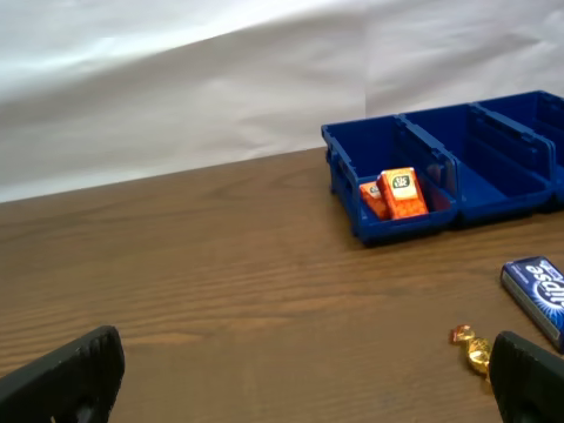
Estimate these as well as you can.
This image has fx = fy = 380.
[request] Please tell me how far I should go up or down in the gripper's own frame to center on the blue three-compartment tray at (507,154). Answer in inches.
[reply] 2.3 inches down.
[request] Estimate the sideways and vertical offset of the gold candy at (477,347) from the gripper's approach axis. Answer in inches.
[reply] 4.6 inches to the right, 5.1 inches down.
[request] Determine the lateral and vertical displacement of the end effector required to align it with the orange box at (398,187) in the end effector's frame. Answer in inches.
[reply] 3.3 inches to the right, 3.1 inches down.
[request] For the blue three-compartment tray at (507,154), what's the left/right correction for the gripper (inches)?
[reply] 8.3 inches to the right.
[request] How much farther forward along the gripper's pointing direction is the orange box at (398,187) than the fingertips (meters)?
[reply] 0.300 meters.
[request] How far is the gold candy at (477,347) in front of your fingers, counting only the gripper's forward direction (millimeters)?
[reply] 135 millimeters.
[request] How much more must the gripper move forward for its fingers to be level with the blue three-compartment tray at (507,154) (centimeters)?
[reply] 35.5 centimeters.
